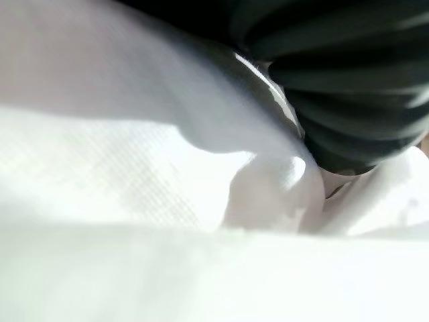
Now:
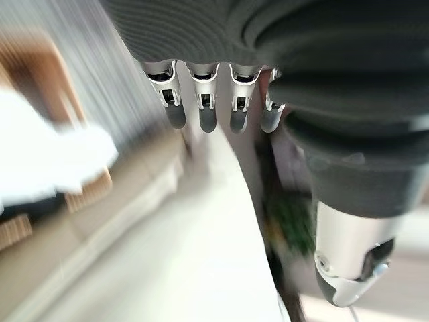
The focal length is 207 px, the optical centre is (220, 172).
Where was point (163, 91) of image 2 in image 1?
moved
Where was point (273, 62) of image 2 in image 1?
on the gripper
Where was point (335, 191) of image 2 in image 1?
on the gripper
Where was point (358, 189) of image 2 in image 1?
on the gripper
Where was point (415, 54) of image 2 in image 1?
on the gripper
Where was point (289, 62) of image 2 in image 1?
on the gripper
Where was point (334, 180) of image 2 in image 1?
on the gripper
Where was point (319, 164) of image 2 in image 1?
on the gripper
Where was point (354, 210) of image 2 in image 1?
on the gripper
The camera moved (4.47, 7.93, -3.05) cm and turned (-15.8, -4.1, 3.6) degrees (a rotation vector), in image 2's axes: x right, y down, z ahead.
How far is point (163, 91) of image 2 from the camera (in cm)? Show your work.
Match in image 1: it moved, so can't triangulate
Depth by eye ~ 13.8 cm
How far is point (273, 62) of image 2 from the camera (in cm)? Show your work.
Match in image 1: it moves with the camera, so can't triangulate
Depth by eye ~ 5.7 cm
